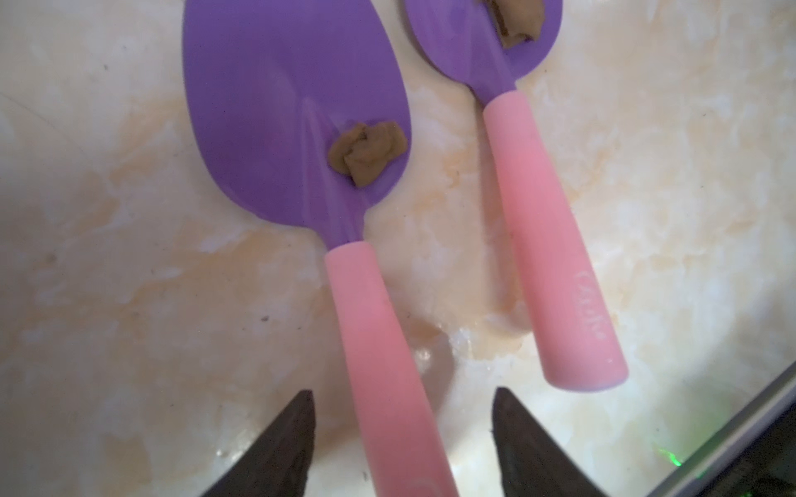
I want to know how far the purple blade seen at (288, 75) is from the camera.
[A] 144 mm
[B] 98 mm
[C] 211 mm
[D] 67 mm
B

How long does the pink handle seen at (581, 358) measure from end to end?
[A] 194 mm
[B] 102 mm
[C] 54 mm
B

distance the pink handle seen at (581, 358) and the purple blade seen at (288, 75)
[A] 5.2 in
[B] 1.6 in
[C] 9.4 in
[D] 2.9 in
A

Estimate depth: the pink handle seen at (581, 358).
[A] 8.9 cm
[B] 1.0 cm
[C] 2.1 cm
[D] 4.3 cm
A

